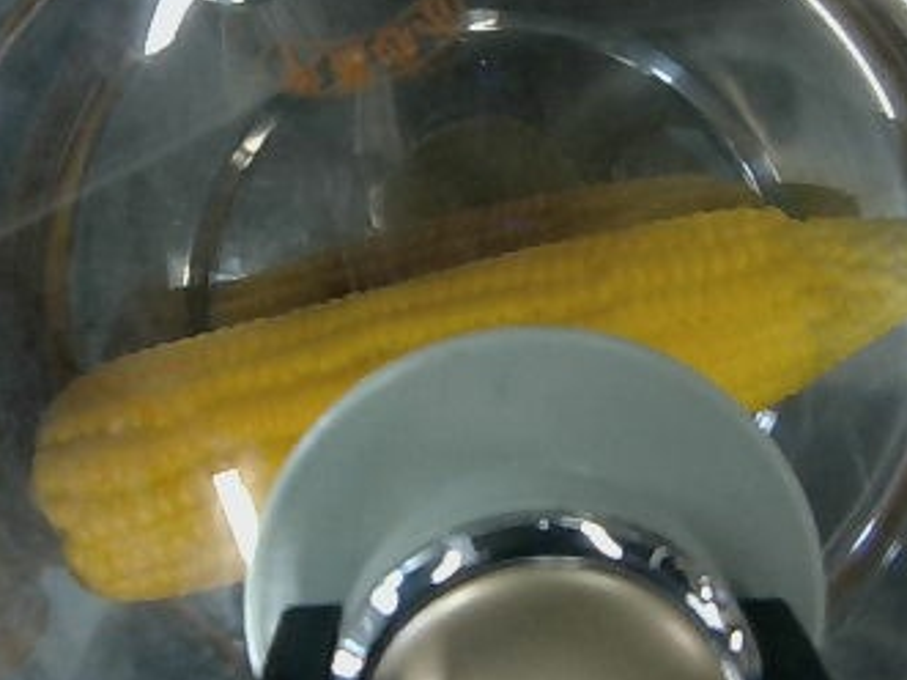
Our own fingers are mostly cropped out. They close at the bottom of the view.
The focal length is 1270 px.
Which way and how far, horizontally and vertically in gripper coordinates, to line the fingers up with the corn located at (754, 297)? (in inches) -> Right: 1.8 in, then up: 1.4 in
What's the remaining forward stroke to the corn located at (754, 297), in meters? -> 0.073 m
